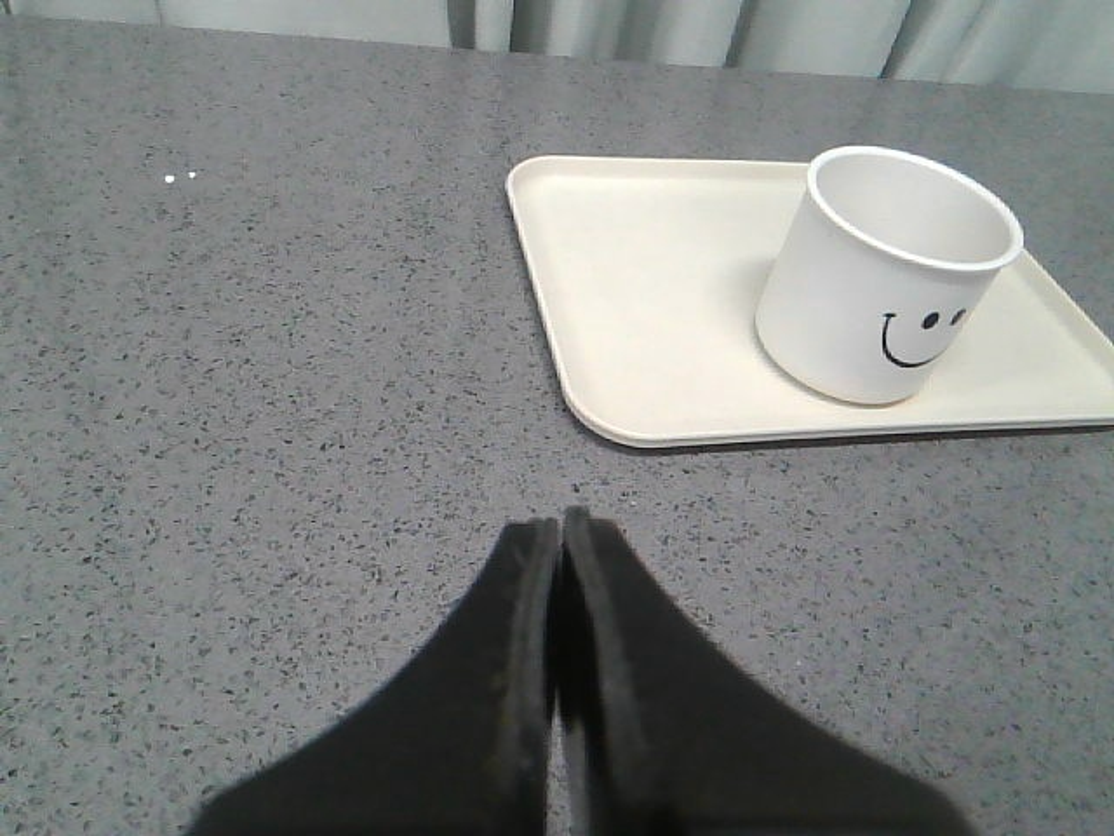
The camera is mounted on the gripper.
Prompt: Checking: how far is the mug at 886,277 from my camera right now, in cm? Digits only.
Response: 34.4

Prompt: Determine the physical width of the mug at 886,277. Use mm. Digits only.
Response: 81

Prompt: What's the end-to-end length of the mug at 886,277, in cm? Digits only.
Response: 11.6

